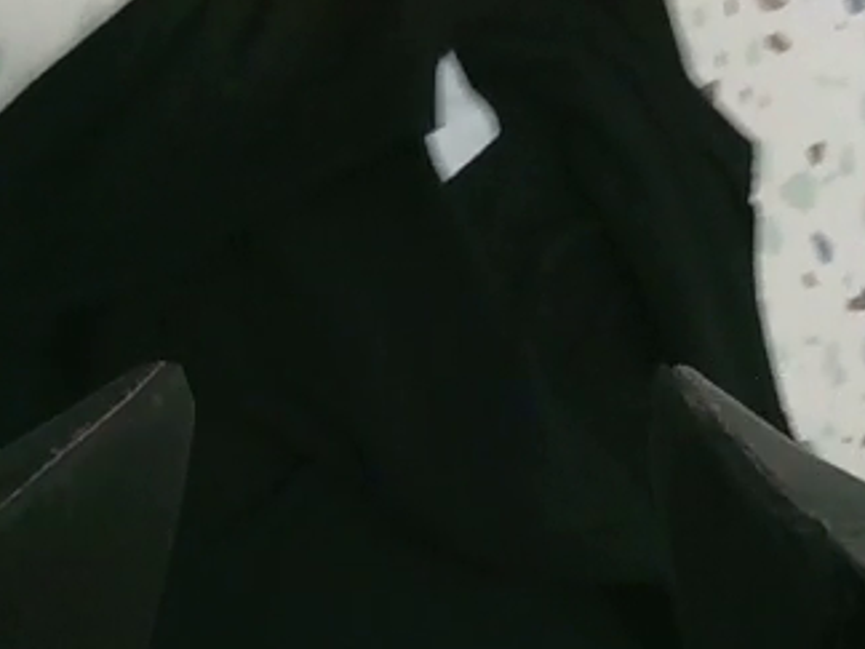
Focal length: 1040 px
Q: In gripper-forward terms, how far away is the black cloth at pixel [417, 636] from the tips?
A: 0.036 m.
